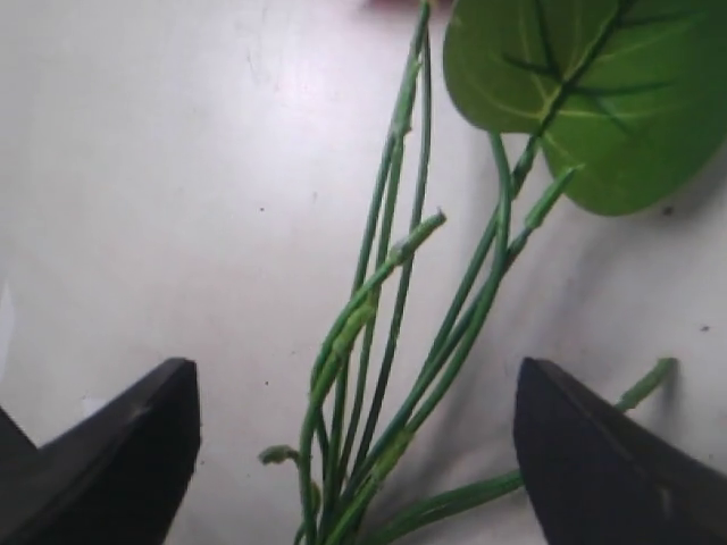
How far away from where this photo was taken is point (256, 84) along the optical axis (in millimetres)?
235

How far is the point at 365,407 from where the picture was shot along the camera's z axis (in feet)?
0.66

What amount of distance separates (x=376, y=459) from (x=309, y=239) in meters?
0.08

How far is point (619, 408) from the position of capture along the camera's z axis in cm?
15.1

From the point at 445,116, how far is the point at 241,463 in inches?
6.40

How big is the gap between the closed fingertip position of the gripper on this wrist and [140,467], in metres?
0.05

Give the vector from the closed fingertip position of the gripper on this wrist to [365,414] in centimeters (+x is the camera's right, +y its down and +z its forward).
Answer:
(0.2, 2.8, 8.1)

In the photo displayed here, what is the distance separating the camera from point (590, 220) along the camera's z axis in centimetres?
16.4

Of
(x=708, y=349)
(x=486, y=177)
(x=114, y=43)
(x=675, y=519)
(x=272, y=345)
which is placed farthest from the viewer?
(x=114, y=43)

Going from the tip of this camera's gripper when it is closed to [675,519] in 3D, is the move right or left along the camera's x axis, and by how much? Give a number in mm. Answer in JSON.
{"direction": "right", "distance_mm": 37}

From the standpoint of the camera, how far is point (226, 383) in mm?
241

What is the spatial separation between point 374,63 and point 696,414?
0.15 m

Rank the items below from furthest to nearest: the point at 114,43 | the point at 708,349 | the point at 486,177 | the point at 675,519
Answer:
1. the point at 114,43
2. the point at 486,177
3. the point at 708,349
4. the point at 675,519

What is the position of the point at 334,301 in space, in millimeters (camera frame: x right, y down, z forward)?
(-10, 20, 211)

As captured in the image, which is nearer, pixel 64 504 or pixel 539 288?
pixel 64 504

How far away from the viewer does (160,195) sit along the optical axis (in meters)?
0.27

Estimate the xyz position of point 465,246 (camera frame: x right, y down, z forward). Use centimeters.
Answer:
(3.4, -0.1, 18.4)

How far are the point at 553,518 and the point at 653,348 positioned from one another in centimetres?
7.3

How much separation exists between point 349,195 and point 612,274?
94 millimetres

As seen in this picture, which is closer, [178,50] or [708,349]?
[708,349]

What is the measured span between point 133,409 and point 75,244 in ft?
0.80

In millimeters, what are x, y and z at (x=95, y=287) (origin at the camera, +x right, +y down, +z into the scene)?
(-138, 20, 293)

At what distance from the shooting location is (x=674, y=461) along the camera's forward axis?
7.9cm

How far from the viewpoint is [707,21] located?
138 millimetres

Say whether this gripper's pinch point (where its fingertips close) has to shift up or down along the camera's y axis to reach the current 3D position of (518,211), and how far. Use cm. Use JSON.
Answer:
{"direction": "up", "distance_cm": 4.4}

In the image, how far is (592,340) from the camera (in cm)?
16.3

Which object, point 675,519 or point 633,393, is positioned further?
point 633,393
